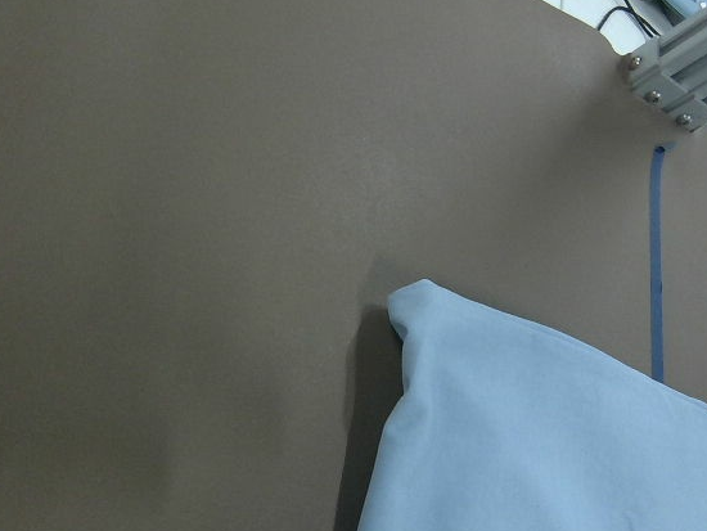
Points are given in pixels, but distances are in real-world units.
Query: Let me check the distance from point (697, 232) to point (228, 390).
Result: Approx. 0.337 meters
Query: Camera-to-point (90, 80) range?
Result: Approx. 0.227 meters
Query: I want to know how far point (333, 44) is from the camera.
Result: Approx. 0.292 meters
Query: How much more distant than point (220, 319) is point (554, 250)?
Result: Approx. 0.102 meters
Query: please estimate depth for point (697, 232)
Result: Approx. 0.398 meters
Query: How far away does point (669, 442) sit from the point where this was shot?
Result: Approx. 0.318 meters
